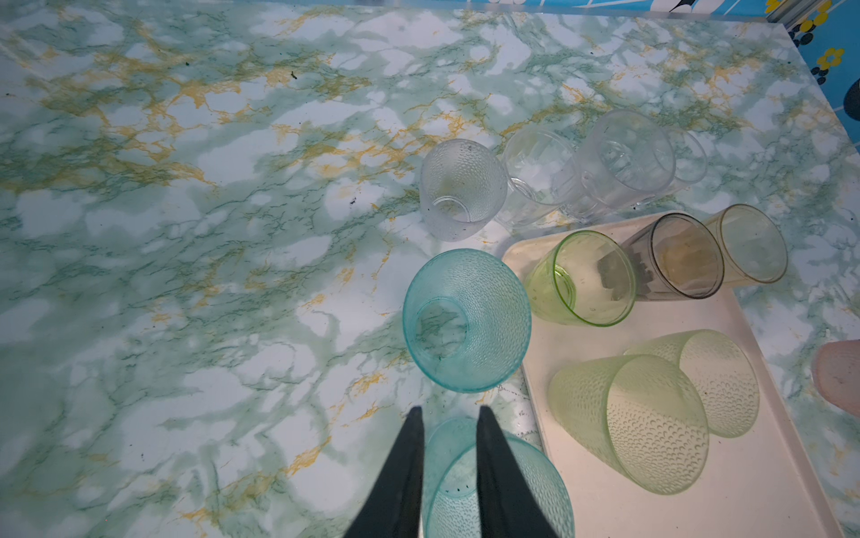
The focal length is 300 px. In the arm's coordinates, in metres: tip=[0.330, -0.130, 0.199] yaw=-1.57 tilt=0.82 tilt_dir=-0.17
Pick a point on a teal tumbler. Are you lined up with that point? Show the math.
Teal tumbler: at (467, 310)
Going straight down, the gripper lands at: (406, 385)
Error right in the picture ≈ 0.054 m
Error up in the picture ≈ 0.062 m
Picture right, in the arm's axes = (cos(yaw), sin(yaw)) = (cos(-1.57), sin(-1.57)) = (0.001, -1.000)
Picture up, in the arm's axes = (-sin(yaw), cos(yaw)) = (1.000, 0.001)
Move = error right × picture right + error up × picture up = 0.054 × (0.001, -1.000) + 0.062 × (1.000, 0.001) = (0.062, -0.054) m
New position = tip + move = (0.330, -0.130) + (0.062, -0.054) = (0.392, -0.184) m
Length of the move = √(0.062² + (-0.054)²) = 0.082 m
Lined up (within 0.02 m)? 0.082 ≥ 0.02, so no
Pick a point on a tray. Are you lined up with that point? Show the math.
Tray: at (757, 494)
Going straight down, the gripper lands at: (406, 385)
Error right in the picture ≈ 0.343 m
Error up in the picture ≈ -0.098 m
Picture right, in the arm's axes = (cos(yaw), sin(yaw)) = (cos(-1.57), sin(-1.57)) = (0.001, -1.000)
Picture up, in the arm's axes = (-sin(yaw), cos(yaw)) = (1.000, 0.001)
Move = error right × picture right + error up × picture up = 0.343 × (0.001, -1.000) + (-0.098) × (1.000, 0.001) = (-0.098, -0.343) m
New position = tip + move = (0.330, -0.130) + (-0.098, -0.343) = (0.232, -0.473) m
Length of the move = √((-0.098)² + (-0.343)²) = 0.357 m
Lined up (within 0.02 m)? 0.357 ≥ 0.02, so no
